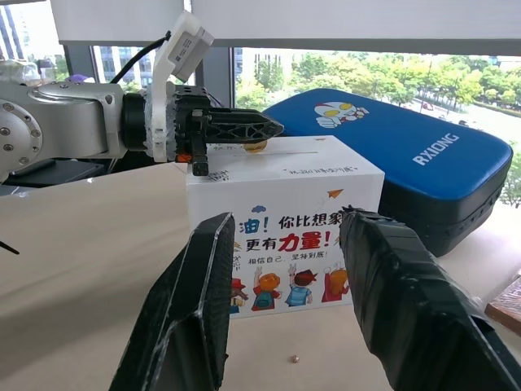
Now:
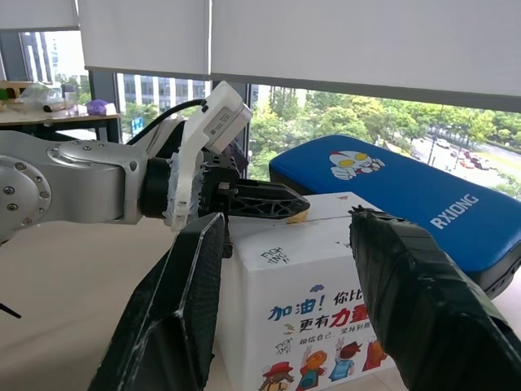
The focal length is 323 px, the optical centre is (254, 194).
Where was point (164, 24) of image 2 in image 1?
out of view
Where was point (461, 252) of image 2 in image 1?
[440, 185]
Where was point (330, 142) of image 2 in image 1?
[315, 94]
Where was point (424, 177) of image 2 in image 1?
[406, 121]
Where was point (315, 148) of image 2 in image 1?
[301, 101]
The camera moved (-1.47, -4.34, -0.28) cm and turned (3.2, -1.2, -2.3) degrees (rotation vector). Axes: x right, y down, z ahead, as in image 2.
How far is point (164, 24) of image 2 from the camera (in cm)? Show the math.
Match in image 1: out of view, so can't triangulate
Depth ≈ 95.6 cm
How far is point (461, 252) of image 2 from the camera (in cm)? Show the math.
Match in image 1: (440, 185)
Lens distortion: small
Without the rotation = (440, 185) rotated by (-3.2, 1.2, 2.3) degrees = (449, 211)
Shift in y = 211 − 252 = -41 px
Pixels from centre = 211 − 194 = 17 px
Depth = (focal length × move down − pixels from centre × move ahead) ÷ shift = (323 × (-4.34) − 17 × (-0.28)) ÷ (-41) = (-1401.82 − (-4.76)) ÷ (-41) = -1397.06 ÷ (-41) = 34.1 cm
